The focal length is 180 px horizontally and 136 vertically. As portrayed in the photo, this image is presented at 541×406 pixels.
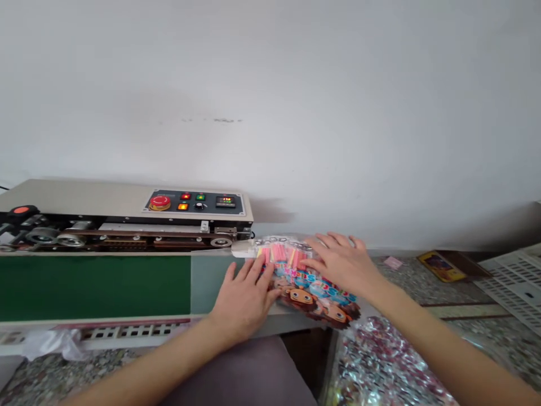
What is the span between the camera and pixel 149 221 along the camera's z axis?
334 millimetres

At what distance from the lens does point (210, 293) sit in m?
0.314

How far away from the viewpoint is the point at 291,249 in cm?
40.0

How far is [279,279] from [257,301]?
0.090 metres

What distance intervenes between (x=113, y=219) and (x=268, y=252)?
351 mm

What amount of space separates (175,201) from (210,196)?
8.7cm

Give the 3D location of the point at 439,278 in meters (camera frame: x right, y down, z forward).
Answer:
(0.987, 0.600, 1.283)

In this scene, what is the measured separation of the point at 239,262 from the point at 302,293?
13.6 cm

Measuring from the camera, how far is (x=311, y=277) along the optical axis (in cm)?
35.8

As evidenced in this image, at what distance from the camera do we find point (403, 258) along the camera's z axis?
53.68 inches

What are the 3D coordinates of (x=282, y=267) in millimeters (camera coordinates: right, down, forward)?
(21, 174, 372)

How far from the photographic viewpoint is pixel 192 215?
1.185ft

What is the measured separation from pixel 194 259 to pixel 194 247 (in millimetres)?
38

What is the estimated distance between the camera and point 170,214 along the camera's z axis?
0.346 metres

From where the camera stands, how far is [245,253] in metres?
0.399

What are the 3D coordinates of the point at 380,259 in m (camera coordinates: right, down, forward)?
(0.663, 0.466, 1.258)

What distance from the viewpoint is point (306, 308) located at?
305 millimetres
